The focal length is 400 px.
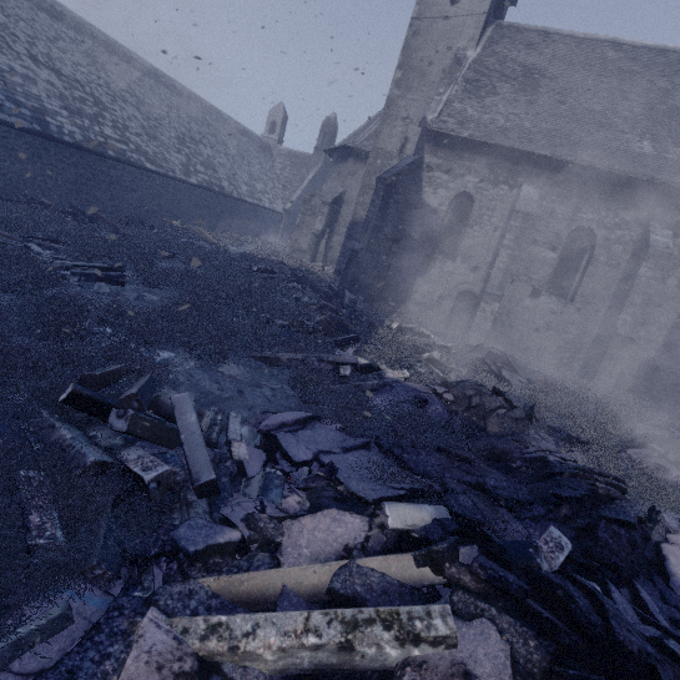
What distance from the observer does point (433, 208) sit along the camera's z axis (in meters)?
15.5

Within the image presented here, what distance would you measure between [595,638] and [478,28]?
20534mm

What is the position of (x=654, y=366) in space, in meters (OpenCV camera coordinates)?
(11.08, 0.92, 14.24)

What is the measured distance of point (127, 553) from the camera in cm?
252

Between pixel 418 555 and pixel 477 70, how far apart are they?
1891cm

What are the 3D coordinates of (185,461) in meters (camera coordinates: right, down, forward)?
(-1.46, 1.14, 3.77)

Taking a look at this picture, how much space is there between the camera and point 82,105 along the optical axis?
16.8 meters

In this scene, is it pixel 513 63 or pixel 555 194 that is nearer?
pixel 555 194

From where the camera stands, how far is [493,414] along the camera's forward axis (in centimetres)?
643

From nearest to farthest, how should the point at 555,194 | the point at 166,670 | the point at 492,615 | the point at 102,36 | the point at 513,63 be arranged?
the point at 166,670 → the point at 492,615 → the point at 555,194 → the point at 513,63 → the point at 102,36

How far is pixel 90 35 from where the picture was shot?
2034 cm

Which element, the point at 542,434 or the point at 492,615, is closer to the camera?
the point at 492,615

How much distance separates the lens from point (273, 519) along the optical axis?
3.27 m

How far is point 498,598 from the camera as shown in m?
2.55

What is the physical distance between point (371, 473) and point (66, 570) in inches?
108

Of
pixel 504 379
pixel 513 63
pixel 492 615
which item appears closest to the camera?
pixel 492 615

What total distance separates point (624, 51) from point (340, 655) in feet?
73.2

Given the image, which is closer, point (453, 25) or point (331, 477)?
point (331, 477)

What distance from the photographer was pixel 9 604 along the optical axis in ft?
7.09

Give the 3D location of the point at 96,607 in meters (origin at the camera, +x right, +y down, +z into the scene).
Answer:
(-1.40, 1.53, 2.31)

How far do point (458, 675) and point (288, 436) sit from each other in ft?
9.03

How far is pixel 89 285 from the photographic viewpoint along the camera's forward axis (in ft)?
27.4

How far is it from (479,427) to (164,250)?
12.4 m
